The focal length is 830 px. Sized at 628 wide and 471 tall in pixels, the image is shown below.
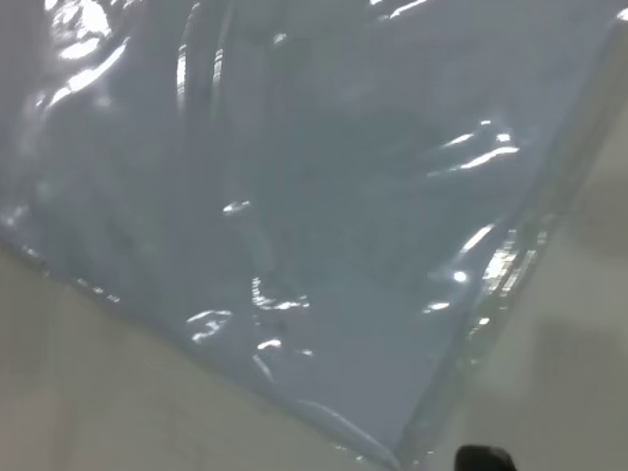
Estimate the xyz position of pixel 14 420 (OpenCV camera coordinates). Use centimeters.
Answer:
(-11.8, 7.3, 33.1)

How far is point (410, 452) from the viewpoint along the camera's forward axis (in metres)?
0.29

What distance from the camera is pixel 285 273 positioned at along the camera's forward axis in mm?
301

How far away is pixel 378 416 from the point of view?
0.29 meters

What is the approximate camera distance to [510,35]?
0.28m

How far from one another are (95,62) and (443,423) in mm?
185

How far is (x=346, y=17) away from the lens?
0.969 feet

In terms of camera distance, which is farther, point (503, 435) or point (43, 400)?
point (43, 400)

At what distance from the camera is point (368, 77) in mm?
293

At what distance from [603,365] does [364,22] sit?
5.57 inches

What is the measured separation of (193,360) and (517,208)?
0.425ft

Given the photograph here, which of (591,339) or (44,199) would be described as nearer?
(591,339)

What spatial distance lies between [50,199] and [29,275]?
31 millimetres

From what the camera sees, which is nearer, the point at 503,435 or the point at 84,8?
the point at 503,435

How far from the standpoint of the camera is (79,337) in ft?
1.06

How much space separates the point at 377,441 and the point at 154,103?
14.8 centimetres

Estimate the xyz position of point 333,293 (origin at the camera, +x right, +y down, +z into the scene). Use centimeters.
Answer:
(0.7, 2.1, 29.6)

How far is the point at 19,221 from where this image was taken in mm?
330

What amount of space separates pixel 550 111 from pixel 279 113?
9.3 cm

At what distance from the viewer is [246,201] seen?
1.000 ft

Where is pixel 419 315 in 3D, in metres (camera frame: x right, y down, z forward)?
(0.037, 0.028, 0.287)
